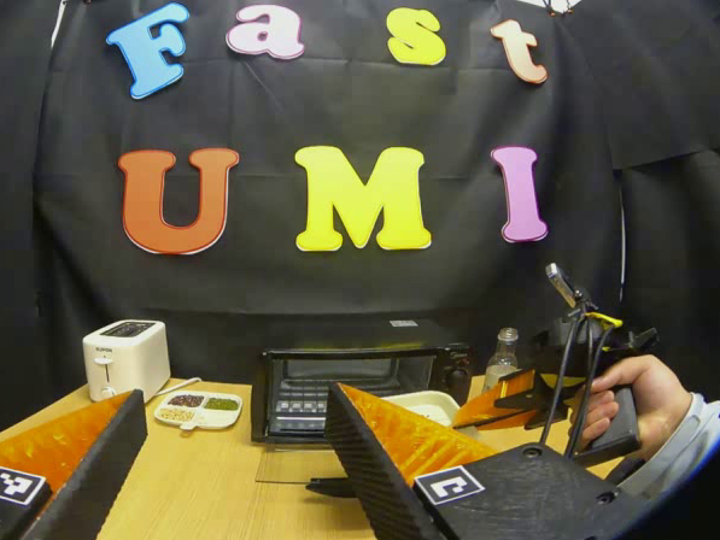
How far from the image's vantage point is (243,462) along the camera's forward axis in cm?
48.3

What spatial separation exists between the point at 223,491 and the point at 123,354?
1.057 feet

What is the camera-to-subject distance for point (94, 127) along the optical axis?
74.4 cm

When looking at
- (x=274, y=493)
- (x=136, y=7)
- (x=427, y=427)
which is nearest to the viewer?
(x=427, y=427)

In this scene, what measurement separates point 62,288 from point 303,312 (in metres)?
0.627

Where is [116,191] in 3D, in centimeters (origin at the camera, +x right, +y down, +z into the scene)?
(-58.8, -21.6, 78.5)

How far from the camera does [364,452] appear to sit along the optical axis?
110 millimetres

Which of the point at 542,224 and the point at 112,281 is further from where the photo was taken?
the point at 542,224

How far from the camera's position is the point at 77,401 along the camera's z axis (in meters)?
0.530

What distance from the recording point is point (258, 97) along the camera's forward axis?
33.51 inches

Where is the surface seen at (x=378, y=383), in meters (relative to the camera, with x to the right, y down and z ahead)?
(0.047, 0.253, 0.738)

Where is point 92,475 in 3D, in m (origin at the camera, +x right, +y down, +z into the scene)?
(-0.064, 0.067, 0.071)

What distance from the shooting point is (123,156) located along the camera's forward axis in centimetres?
77.8

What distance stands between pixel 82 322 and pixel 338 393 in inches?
37.76

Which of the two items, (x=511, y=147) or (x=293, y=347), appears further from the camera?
(x=511, y=147)

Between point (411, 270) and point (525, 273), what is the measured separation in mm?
337

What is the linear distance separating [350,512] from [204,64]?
1108 mm

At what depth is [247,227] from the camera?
2.825ft

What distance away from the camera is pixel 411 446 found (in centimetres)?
10.7

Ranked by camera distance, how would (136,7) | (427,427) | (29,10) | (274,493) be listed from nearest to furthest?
(427,427) < (274,493) < (29,10) < (136,7)

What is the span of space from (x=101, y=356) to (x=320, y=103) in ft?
2.693

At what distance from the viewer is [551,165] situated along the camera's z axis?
99.3 centimetres

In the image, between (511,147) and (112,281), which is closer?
(112,281)
